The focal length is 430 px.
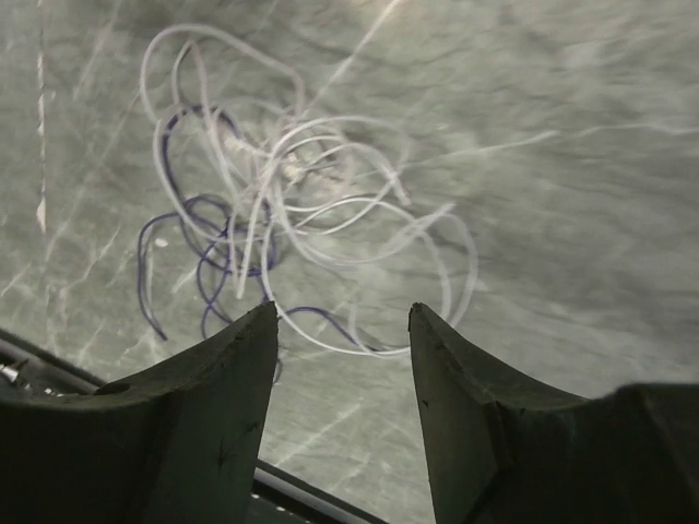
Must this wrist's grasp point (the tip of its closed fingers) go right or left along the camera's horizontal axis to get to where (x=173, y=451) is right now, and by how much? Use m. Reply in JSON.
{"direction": "left", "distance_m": 0.024}

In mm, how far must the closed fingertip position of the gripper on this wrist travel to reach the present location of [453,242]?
79

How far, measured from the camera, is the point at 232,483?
0.097 m

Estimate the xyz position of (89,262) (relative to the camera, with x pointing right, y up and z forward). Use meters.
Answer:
(-0.172, -0.002, 0.273)

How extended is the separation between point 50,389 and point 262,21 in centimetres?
32.4

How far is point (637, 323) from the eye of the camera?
0.195 meters

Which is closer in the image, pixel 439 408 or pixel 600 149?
pixel 439 408

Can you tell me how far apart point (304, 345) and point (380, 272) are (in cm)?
6.9

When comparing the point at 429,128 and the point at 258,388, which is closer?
the point at 258,388

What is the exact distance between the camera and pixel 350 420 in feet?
0.865

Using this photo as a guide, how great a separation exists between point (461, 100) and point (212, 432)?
0.515 ft

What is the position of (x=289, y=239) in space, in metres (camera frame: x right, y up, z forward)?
(-0.036, 0.011, 0.227)

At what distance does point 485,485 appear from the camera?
0.062 m

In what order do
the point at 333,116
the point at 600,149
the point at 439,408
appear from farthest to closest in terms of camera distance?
the point at 333,116
the point at 600,149
the point at 439,408

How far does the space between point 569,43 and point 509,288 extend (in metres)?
0.106

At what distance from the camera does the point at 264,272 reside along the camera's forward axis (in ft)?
0.783

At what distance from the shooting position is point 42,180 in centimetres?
25.8

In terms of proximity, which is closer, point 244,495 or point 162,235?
point 244,495

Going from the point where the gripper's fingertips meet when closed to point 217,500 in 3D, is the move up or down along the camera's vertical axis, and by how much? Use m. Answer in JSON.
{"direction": "down", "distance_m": 0.031}

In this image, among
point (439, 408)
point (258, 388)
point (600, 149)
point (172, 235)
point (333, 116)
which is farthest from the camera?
point (172, 235)

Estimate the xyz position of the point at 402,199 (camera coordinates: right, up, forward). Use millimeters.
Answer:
(21, 28, 203)

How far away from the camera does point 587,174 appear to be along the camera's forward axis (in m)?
0.178

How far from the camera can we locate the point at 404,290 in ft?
0.723

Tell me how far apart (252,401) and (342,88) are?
0.457 ft

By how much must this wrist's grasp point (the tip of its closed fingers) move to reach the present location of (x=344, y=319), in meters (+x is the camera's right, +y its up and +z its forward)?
(-0.002, -0.014, 0.088)

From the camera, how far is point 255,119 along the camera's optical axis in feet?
0.679

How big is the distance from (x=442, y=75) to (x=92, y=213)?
0.216 meters
